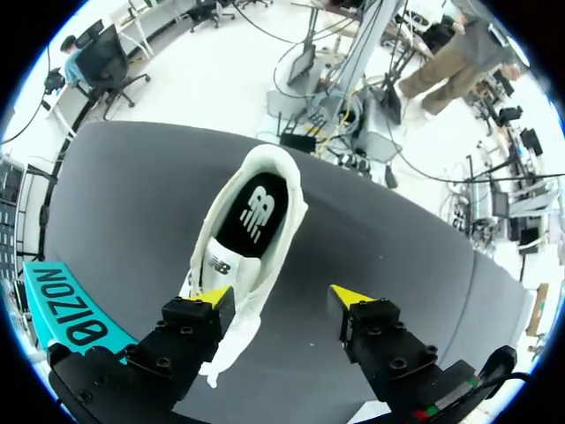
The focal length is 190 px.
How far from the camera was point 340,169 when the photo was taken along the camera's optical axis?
0.269m

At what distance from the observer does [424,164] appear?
3.762 feet

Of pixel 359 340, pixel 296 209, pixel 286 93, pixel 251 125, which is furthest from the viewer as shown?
pixel 251 125

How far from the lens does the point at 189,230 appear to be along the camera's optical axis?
0.242m

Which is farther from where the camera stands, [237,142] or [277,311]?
[237,142]

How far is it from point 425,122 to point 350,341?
6.704ft

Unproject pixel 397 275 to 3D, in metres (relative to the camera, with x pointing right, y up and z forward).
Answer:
(0.183, -0.093, 0.246)

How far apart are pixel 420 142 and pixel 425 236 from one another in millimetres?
1477

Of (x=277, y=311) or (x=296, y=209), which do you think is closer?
(x=296, y=209)

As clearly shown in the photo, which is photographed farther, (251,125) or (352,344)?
(251,125)

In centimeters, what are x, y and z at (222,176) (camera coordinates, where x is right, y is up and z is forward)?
(-8.9, 5.9, 25.8)

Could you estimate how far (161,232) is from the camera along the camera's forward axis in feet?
0.784

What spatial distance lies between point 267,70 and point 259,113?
568mm

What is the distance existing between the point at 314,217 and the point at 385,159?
3.100 feet

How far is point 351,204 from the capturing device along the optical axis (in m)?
0.260

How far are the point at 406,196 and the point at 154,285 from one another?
1383 millimetres

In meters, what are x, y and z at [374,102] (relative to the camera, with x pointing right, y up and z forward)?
(0.521, 0.645, 0.819)

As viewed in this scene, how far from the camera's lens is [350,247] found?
250 millimetres

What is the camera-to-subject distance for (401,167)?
43.94 inches

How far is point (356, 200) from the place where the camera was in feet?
0.859

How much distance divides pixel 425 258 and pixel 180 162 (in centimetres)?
44.7

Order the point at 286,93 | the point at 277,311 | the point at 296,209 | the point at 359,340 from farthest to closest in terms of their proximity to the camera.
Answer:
1. the point at 286,93
2. the point at 277,311
3. the point at 296,209
4. the point at 359,340

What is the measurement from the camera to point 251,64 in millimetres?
1241
